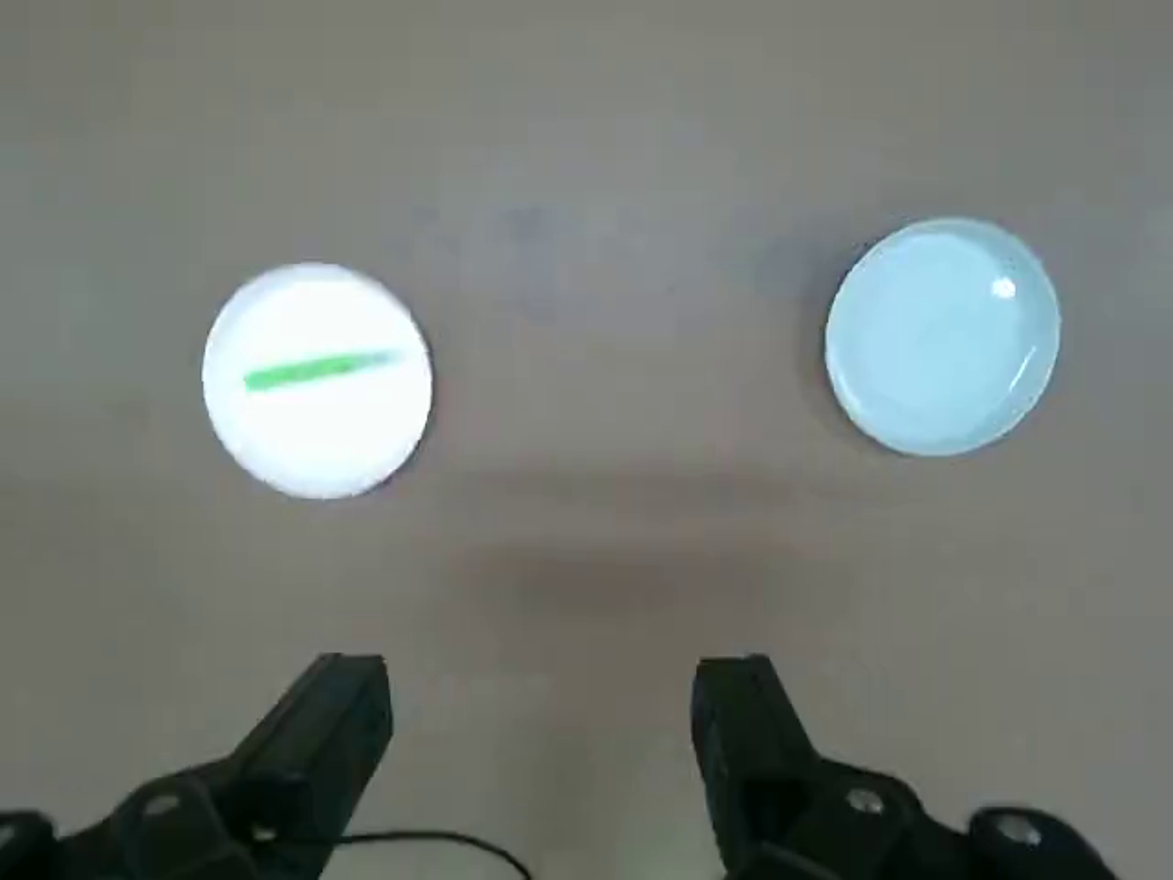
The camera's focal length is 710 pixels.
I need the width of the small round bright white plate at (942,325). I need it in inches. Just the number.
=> 7.3
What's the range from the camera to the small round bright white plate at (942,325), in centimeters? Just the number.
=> 56.4
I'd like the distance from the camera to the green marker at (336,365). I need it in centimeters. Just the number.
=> 57.7
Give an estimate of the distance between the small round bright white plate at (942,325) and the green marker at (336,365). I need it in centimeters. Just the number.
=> 49.0
